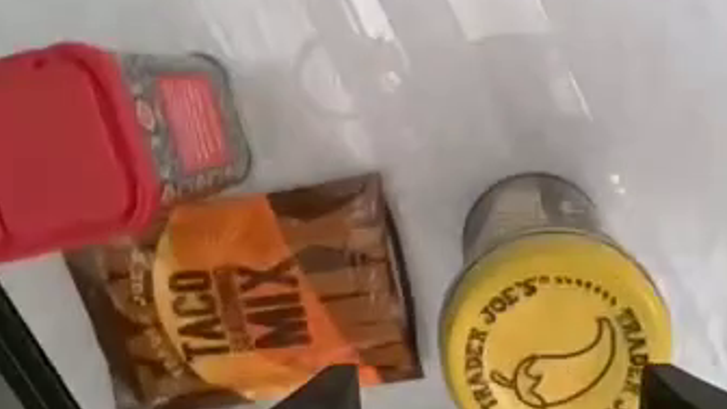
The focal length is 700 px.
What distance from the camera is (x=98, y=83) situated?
0.596 feet

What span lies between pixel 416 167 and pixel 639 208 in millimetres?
80

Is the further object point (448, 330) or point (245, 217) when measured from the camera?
point (245, 217)

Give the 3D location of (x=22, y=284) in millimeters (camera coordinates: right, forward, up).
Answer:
(-132, 288, -32)

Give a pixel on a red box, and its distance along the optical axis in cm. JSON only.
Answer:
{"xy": [29, 154], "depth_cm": 18.6}

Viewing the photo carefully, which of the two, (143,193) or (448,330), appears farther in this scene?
(143,193)

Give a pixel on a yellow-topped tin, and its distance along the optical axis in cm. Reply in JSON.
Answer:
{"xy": [554, 345], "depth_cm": 14.5}

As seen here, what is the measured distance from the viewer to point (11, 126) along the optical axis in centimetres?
18.6

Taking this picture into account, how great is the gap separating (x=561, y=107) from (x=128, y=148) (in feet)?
0.457

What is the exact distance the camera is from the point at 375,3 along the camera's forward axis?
0.808 ft

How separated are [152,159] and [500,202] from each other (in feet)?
0.333

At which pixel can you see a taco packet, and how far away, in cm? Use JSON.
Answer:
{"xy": [256, 293], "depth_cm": 25.8}

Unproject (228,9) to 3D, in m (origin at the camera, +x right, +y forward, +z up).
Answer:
(-0.045, 0.256, 0.066)

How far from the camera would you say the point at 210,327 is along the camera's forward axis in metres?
0.265

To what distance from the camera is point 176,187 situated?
19.9 cm

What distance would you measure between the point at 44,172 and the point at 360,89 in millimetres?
107

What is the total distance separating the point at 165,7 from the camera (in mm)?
260

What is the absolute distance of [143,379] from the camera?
0.919ft

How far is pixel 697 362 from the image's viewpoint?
0.244 metres

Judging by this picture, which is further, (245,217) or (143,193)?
(245,217)
